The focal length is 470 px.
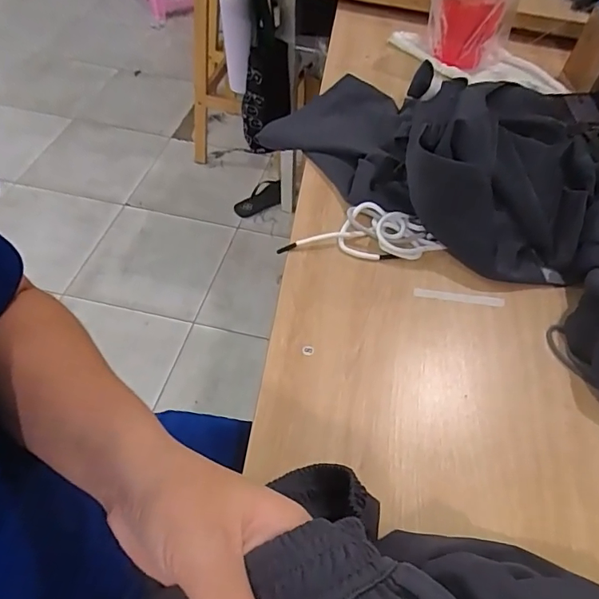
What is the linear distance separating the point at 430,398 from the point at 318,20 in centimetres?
96.2

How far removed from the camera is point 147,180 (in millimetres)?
1841

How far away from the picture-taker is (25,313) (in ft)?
1.049

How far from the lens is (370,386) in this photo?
1.439 feet

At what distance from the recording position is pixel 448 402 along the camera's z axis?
17.00 inches

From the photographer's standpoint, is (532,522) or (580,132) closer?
(532,522)

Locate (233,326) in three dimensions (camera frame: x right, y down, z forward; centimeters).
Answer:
(-18.6, 8.2, 137.8)

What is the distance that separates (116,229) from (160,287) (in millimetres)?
299

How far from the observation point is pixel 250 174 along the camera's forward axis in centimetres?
181.6

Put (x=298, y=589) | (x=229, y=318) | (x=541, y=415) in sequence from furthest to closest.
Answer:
1. (x=229, y=318)
2. (x=541, y=415)
3. (x=298, y=589)

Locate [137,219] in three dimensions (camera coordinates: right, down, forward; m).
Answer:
(-0.542, -0.264, 1.666)

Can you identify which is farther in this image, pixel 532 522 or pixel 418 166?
pixel 418 166

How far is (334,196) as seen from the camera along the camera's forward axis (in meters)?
0.598

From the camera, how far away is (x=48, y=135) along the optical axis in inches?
79.51

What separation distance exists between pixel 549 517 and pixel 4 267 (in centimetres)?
44.0

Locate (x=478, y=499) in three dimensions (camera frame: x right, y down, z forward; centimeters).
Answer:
(15.0, 16.8, 37.8)

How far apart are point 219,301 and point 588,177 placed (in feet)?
3.488

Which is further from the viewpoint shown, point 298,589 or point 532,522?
point 532,522

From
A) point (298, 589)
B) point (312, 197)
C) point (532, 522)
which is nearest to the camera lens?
point (298, 589)

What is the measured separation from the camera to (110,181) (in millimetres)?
1908

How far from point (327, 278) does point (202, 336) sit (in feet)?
3.069

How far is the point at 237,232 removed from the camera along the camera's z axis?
163.1cm

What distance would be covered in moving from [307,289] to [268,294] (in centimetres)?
89.3
